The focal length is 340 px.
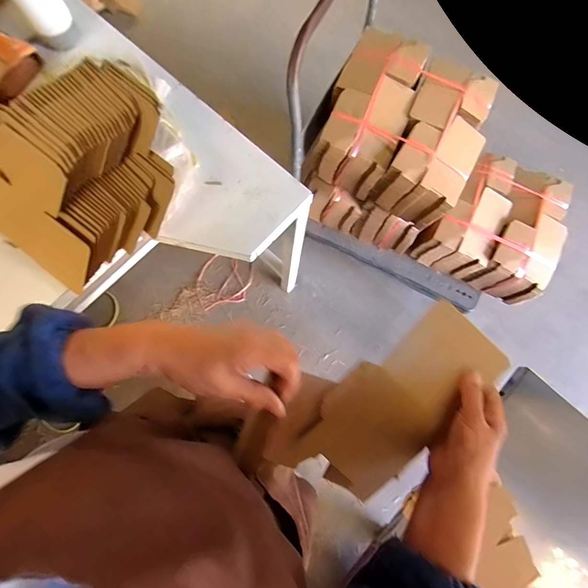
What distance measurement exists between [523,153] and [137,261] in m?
1.634

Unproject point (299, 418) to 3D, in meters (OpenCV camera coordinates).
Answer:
(0.006, 0.146, 0.391)

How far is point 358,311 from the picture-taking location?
1.274 m

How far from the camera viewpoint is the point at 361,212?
1.074 meters

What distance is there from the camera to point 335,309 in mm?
1299

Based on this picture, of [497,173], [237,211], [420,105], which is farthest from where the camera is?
[497,173]

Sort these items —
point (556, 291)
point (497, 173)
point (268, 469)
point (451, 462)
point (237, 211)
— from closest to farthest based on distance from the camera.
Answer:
point (451, 462) → point (268, 469) → point (237, 211) → point (497, 173) → point (556, 291)

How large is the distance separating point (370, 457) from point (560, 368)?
1.198 meters

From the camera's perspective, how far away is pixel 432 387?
381mm

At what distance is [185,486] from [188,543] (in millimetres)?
44

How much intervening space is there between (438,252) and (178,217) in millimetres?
798

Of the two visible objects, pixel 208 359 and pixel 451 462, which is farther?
pixel 451 462

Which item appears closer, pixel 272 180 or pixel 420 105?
pixel 272 180

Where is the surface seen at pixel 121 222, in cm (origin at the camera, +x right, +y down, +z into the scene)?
(-29.0, -12.0, 56.3)

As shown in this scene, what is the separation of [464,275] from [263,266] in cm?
72.5

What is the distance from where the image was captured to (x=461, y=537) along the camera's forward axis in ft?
1.011

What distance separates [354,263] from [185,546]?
117.6 cm

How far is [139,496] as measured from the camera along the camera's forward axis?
0.670 ft

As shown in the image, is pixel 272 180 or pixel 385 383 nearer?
pixel 385 383

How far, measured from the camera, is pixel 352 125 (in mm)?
895

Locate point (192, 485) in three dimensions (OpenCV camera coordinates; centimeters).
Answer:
(-7.2, 13.6, 23.7)

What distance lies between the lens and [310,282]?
1.338 metres

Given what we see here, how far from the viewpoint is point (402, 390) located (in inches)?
15.02
